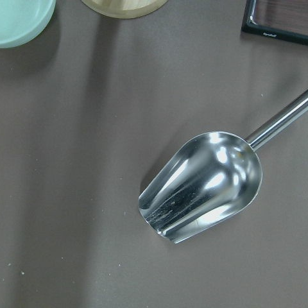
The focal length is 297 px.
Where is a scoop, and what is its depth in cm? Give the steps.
Position in the image: (202, 186)
Opposite edges: (220, 131), (255, 197)
Apparent size = sqrt((255 - 220)**2 + (197 - 131)**2) = 75 px
Real size ~ 8.1 cm
Distance from the camera = focal length * real size / apparent size = 297 * 8.1 / 75 = 32.1 cm
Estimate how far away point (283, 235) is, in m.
0.366
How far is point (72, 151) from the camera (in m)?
0.363
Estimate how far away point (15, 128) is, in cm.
36.2
